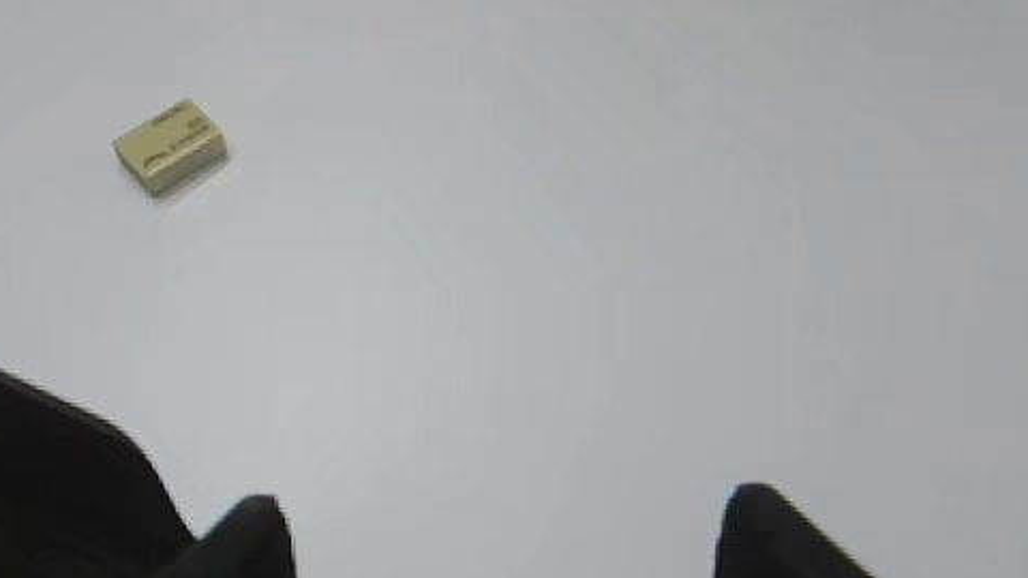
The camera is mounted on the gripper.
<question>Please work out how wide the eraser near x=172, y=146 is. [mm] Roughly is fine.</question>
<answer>roughly 23mm</answer>
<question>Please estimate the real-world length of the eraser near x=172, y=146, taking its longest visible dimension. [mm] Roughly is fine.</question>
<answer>roughly 32mm</answer>
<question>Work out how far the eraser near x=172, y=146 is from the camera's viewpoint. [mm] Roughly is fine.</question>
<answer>roughly 366mm</answer>
